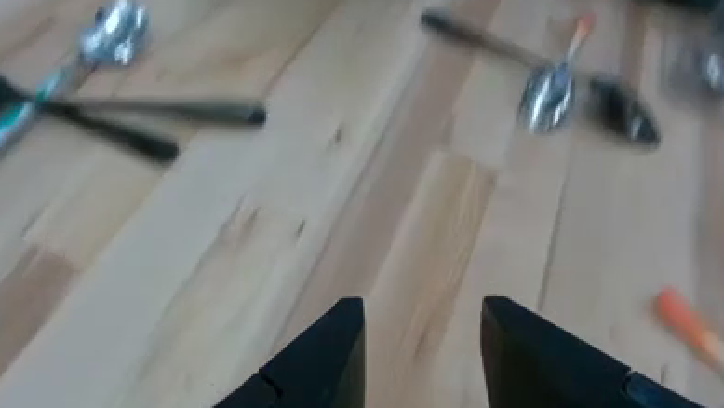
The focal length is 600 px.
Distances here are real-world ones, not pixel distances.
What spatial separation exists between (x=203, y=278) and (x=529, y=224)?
19.6 cm

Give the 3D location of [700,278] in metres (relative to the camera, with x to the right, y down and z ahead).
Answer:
(0.212, 0.047, 0.372)

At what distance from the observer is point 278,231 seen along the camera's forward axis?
1.085ft

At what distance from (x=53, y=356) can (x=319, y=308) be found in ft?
0.406

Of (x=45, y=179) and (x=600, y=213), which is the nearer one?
(x=45, y=179)

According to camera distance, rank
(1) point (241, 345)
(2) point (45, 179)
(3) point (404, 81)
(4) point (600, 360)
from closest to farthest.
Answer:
(4) point (600, 360)
(1) point (241, 345)
(2) point (45, 179)
(3) point (404, 81)

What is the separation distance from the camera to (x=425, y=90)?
1.399 feet

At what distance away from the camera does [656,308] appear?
0.351m

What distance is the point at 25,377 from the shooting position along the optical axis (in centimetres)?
26.0

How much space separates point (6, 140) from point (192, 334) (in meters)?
0.150

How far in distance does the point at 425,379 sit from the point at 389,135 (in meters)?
0.163

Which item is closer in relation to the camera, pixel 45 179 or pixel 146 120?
pixel 45 179

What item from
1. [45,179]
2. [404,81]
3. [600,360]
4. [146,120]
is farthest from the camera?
[404,81]

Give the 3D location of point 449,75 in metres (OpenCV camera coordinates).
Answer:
(0.064, -0.093, 0.441)

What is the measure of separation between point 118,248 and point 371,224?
0.136m

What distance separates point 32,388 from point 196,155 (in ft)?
0.490

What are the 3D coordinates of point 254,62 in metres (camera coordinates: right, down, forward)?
(-0.072, -0.095, 0.408)

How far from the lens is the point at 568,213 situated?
0.383 m

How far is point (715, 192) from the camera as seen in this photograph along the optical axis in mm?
422

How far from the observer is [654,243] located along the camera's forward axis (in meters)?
0.382

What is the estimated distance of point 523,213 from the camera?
375mm

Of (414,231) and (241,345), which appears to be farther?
(414,231)

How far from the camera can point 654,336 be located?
0.339m
